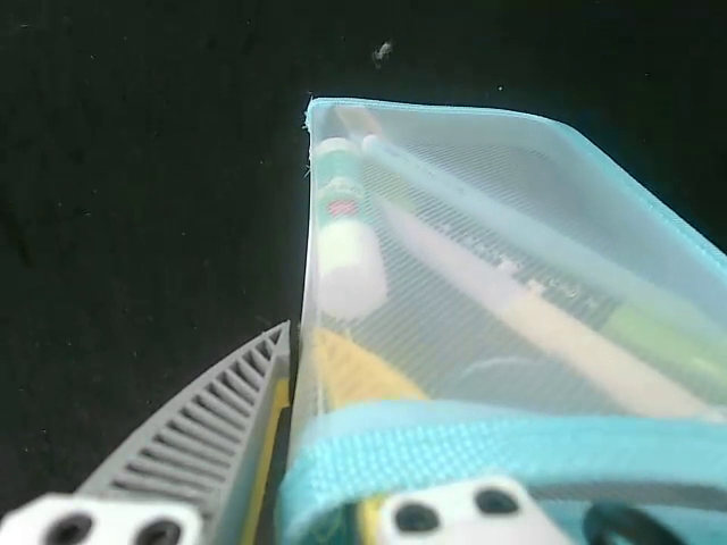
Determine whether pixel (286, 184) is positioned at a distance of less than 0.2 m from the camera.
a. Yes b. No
b.
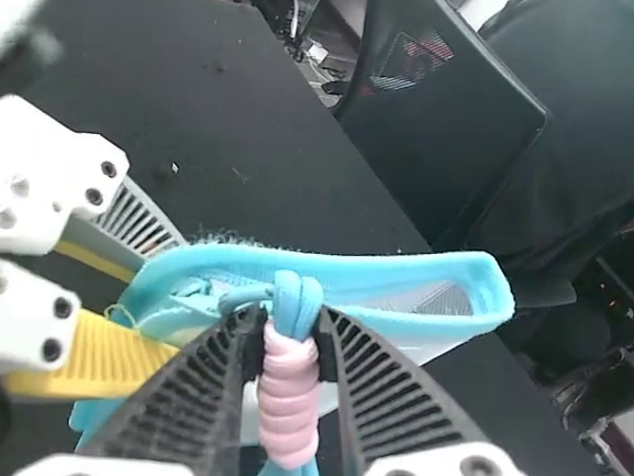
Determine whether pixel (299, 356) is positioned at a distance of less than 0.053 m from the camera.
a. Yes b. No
b.
